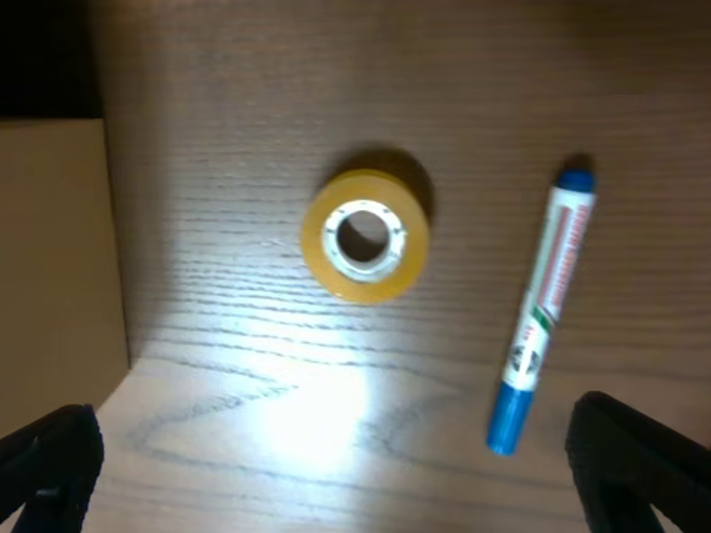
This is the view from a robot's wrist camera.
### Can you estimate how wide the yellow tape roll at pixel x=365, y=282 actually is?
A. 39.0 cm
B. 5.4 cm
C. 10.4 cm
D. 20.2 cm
B. 5.4 cm

